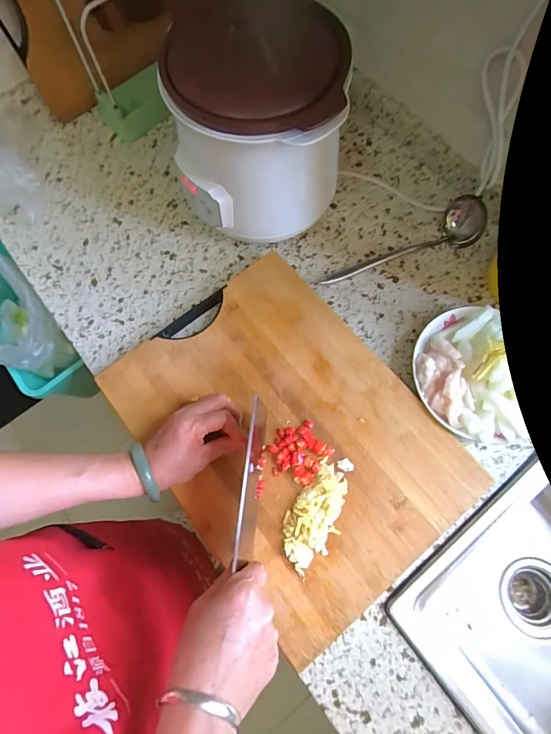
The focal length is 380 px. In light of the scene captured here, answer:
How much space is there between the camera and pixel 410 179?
1.943ft

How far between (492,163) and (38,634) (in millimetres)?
667

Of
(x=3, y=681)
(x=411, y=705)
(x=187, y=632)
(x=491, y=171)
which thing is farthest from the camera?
(x=491, y=171)

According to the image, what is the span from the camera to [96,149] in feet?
2.04

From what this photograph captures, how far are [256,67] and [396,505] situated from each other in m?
0.47

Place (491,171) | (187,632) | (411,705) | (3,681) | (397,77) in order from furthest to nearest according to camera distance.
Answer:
(397,77), (491,171), (411,705), (187,632), (3,681)

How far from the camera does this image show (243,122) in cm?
37.1

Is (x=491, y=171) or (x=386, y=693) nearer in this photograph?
(x=386, y=693)

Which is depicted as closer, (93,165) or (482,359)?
(482,359)

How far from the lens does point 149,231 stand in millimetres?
572

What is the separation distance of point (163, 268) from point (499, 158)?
470 mm

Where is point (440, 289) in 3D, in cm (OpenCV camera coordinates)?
(23.0, -10.8, 53.6)

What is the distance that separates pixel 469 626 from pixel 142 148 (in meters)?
0.90

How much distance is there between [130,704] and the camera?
0.922 feet

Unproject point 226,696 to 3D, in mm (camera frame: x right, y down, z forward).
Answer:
(-33, 226, 263)

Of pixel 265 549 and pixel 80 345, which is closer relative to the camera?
pixel 265 549

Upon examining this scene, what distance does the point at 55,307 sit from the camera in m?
0.54

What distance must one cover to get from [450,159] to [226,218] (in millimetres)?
345

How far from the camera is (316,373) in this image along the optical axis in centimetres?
47.7

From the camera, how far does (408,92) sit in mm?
556

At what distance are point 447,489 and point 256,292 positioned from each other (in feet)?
1.08

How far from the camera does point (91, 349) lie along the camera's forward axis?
51.7 centimetres

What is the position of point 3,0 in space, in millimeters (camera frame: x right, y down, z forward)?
(-352, -474, 497)
